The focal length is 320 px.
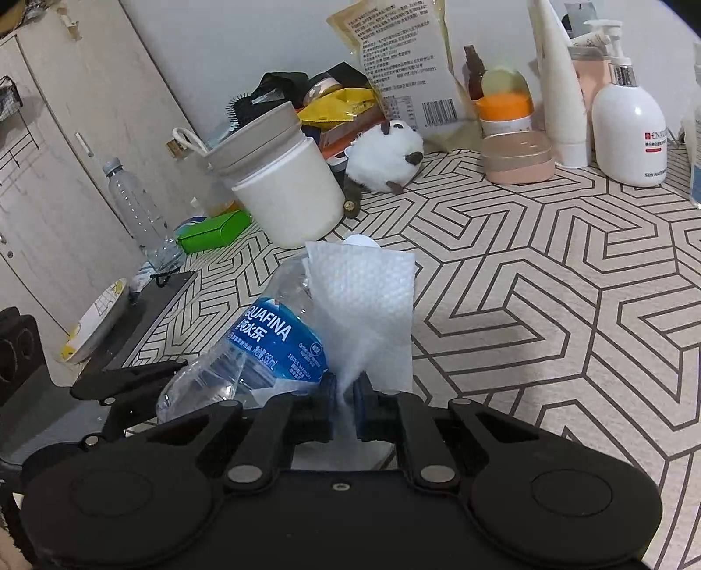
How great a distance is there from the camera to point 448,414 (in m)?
0.086

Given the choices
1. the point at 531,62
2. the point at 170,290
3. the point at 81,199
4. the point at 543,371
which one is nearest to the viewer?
the point at 543,371

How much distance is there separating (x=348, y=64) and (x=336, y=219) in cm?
34.1

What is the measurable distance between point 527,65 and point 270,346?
0.448 meters

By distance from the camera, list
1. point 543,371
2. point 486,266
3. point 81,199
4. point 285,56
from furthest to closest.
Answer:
point 81,199 → point 285,56 → point 486,266 → point 543,371

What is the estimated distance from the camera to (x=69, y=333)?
740 mm

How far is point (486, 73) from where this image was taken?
28.8 cm

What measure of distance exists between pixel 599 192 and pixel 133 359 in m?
0.510

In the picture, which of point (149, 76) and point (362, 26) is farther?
point (149, 76)

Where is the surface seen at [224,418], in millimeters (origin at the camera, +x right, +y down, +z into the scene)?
(-31, 30, 80)

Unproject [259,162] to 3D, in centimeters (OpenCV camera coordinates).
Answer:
(-7.1, -12.5, 25.8)

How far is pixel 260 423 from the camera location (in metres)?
0.077

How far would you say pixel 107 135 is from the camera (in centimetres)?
70.5

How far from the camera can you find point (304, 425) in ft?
0.296

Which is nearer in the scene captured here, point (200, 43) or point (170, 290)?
point (170, 290)

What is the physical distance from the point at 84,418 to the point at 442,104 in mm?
416

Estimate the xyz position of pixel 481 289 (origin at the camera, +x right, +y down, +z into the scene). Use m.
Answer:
(0.087, -0.011, 0.188)

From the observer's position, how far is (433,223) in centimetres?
26.1

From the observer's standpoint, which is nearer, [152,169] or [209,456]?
[209,456]

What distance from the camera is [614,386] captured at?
0.352 feet

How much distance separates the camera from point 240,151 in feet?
0.798

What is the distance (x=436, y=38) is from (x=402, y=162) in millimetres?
153

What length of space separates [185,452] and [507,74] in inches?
17.03
